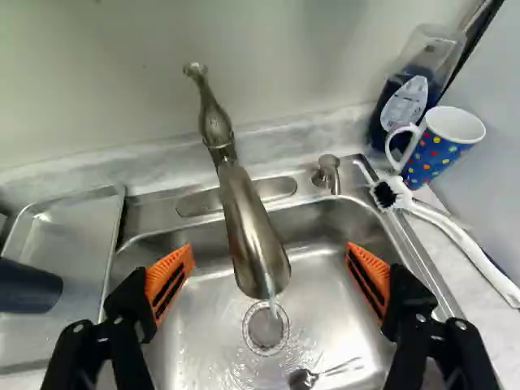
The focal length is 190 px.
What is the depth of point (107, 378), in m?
0.307
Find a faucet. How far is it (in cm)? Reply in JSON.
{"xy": [261, 262], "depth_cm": 15.7}
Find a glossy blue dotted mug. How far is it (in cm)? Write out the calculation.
Position in the image: (447, 133)
Edges: (421, 122), (451, 163)
Size in pixels = √((451 − 421)² + (163 − 122)²) = 51 px
Physical size ≈ 8.7 cm
Depth = focal length × physical size / size in pixels = 190 × 8.7 / 51 = 32.4 cm
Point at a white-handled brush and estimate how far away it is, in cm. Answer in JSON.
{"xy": [391, 194], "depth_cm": 36.1}
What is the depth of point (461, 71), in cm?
32.5
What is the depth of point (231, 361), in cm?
44.2
